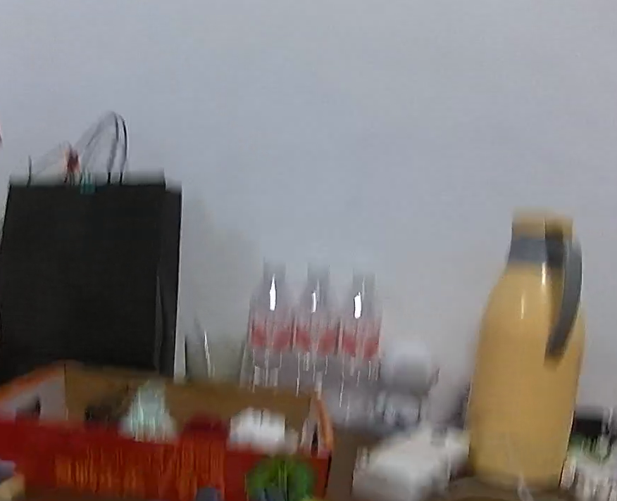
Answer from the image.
Find the depth of point (489, 119).
[A] 77.4 centimetres
[B] 163.0 centimetres
A

Quick one: depth of point (565, 70)?
[A] 37.0 centimetres
[B] 77.8 centimetres
B

How do point (527, 259) and point (137, 112) compare, which is closer to the camera?
[A] point (527, 259)
[B] point (137, 112)
A

depth of point (186, 157)
[A] 76.7 centimetres
[B] 726.1 centimetres
[C] 162.2 centimetres
[D] 343.2 centimetres
A

I want to know how far point (303, 177) is from the camera.
[A] 38.8 centimetres
[B] 19.6 centimetres
[C] 151.8 centimetres
[D] 76.8 centimetres
D

Measure how far point (137, 112) and point (93, 25) are from each other.
[A] 19.2 centimetres
[B] 41.1 centimetres
A

Tell me the distance from the viewpoint to point (93, 25).
[A] 110.4 centimetres
[B] 225.7 centimetres
[C] 157.9 centimetres
[D] 77.3 centimetres
D

